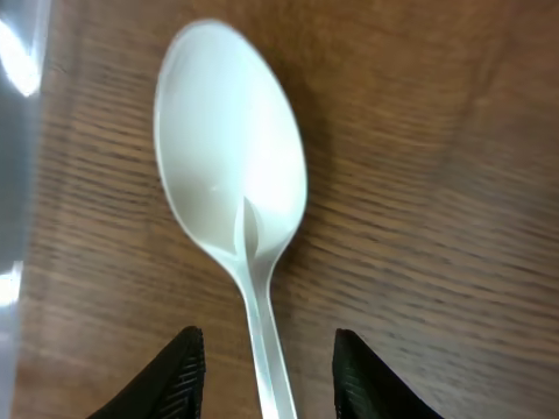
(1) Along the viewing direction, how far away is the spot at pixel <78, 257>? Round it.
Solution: Around 11 cm
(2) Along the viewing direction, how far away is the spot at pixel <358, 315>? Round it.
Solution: Around 12 cm
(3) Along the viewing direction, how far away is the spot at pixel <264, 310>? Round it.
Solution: Around 11 cm
